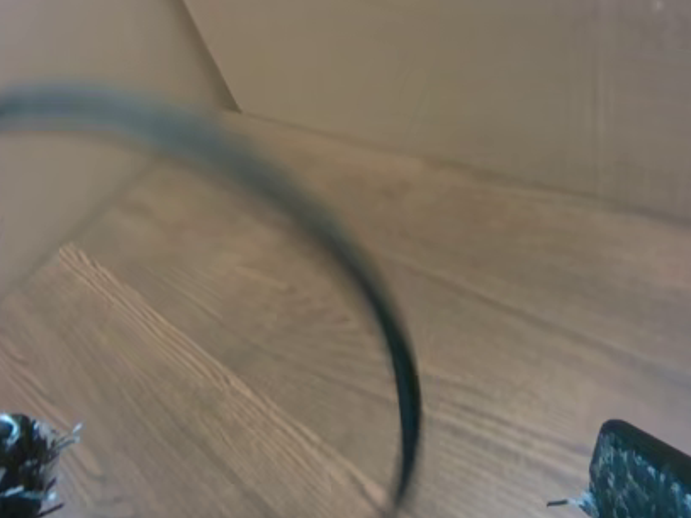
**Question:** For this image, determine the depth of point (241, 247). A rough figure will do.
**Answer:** 0.75m

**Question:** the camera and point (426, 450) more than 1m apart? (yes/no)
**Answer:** No

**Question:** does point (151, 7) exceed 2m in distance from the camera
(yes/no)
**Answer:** No

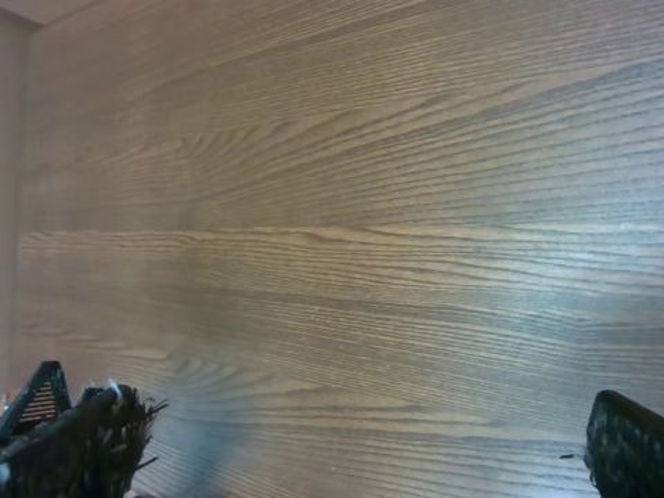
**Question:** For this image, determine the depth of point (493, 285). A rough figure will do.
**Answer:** 0.37m

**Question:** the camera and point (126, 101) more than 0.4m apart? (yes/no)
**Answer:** Yes

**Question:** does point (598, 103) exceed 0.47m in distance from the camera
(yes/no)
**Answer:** No

